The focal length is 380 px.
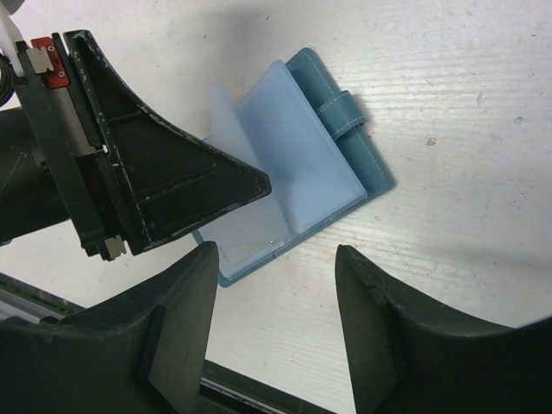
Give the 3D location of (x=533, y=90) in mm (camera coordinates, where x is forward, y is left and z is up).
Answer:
(182, -129, 58)

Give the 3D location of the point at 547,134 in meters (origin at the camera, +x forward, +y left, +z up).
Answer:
(0.182, -0.135, 0.036)

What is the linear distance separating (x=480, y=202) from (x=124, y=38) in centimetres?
30.2

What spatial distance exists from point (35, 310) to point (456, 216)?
46.7 cm

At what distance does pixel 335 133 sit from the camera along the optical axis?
0.739ft

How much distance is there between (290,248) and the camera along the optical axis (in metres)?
0.262

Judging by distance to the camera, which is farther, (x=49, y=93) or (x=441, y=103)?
(x=441, y=103)

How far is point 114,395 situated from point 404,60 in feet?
0.698

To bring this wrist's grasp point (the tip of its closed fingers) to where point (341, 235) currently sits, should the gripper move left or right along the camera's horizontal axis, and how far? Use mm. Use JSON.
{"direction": "right", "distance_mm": 44}

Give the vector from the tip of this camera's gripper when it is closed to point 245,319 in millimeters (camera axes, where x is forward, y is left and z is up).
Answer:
(145, 24, -70)

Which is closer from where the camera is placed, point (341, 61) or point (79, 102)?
point (79, 102)

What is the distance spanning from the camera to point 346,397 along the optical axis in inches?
10.18

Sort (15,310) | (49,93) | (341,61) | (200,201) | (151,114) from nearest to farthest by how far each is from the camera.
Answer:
(49,93) < (151,114) < (200,201) < (341,61) < (15,310)

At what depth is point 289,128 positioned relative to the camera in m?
0.239

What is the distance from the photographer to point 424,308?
82 mm

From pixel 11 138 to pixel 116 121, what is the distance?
0.137 feet

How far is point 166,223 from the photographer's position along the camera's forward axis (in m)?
0.188

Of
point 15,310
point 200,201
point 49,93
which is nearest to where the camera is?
point 49,93

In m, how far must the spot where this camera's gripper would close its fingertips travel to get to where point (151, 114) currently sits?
0.090

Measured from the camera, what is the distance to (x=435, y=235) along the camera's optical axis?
0.707 ft

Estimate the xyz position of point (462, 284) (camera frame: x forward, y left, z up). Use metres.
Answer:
(0.211, -0.107, -0.044)

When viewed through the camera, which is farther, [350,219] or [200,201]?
[350,219]

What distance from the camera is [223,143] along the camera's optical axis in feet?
0.872

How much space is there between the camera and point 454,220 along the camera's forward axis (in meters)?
0.209

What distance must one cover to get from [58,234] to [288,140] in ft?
1.006

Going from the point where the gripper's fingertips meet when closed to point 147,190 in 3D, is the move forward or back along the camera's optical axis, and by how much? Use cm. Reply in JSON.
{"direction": "forward", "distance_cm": 3.5}
